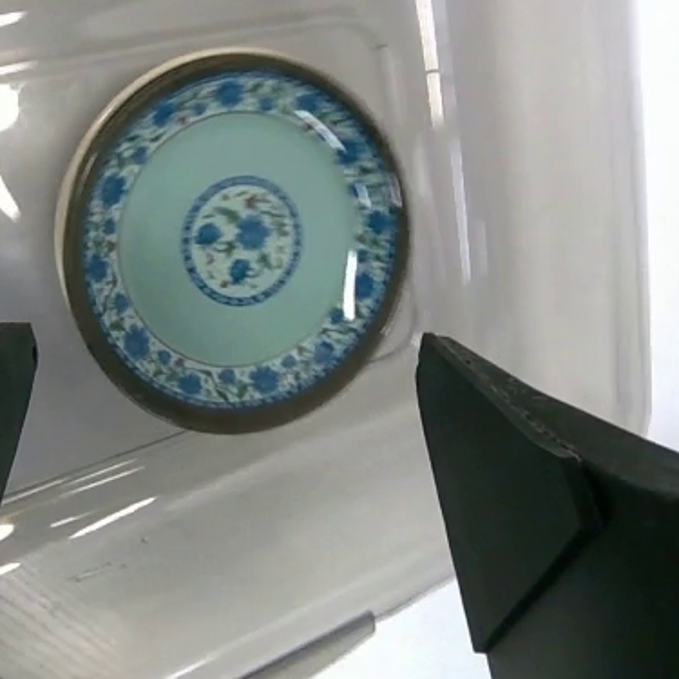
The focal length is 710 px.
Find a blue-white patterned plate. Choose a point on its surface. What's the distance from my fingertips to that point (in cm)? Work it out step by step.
Where the fingertips would meet: pixel (220, 345), depth: about 14.9 cm
Blue-white patterned plate: pixel (232, 227), depth: about 29.0 cm
Forward = object depth - fingertip depth = 29.0 - 14.9 = 14.1 cm
Right of the fingertips: about -0.1 cm
Down from the fingertips: about -3.2 cm
Straight-line distance = sqrt(forward^2 + right^2 + down^2) = sqrt(14.1^2 + (-0.1)^2 + (-3.2)^2) = 14.5 cm
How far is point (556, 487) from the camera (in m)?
0.081
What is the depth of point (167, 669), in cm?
36.1
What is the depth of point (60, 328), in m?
0.312
